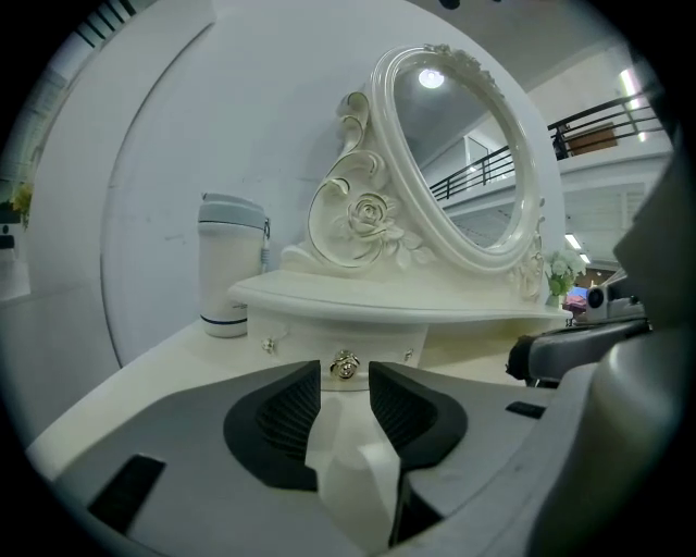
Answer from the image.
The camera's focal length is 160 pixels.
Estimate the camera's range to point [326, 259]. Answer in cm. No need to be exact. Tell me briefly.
Close to 23 cm.
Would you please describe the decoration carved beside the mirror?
It has a carved rose with leaves and curling scrolls.
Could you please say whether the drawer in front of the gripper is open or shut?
The drawer appears to be shut.
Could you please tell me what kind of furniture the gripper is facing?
A white dressing table
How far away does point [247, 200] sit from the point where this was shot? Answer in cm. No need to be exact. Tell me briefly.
17 cm, roughly.
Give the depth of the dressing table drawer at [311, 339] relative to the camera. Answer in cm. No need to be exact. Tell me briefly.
The depth is 12 cm.
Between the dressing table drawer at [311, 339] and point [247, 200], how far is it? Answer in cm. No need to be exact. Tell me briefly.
Best guess: 18 cm.
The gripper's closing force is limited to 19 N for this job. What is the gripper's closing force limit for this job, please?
19 N
